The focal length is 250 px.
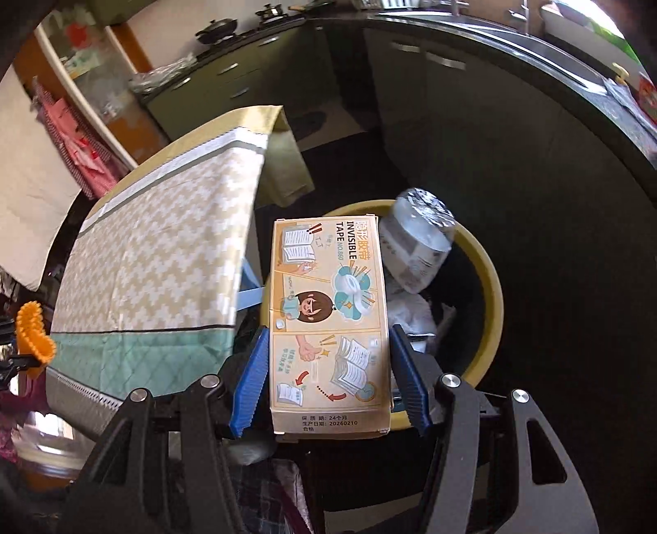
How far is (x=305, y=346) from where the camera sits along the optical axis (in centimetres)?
11.2

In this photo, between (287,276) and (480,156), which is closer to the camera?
(287,276)

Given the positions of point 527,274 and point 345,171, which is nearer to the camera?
point 527,274

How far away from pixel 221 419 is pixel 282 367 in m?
0.049

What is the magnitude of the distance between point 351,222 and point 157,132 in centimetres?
198.5

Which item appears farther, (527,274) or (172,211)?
(527,274)

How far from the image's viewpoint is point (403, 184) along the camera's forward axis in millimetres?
1067

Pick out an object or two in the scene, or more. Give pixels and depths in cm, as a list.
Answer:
- yellow-rimmed trash bin (495, 304): 18.8 cm
- label (418, 246): 22.6 cm

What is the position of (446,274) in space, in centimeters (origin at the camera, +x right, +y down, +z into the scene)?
(13.6, 0.4, 26.5)

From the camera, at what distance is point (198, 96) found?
50.56 inches

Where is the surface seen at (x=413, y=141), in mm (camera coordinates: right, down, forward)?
(306, -454, 773)

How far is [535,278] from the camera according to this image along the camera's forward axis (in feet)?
1.325

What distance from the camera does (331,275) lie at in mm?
123

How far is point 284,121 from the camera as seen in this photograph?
1.598 feet

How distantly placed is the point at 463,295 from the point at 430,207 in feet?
0.335

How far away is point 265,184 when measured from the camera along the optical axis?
59.2 cm

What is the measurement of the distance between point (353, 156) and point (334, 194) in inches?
11.69

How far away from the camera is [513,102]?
0.269m
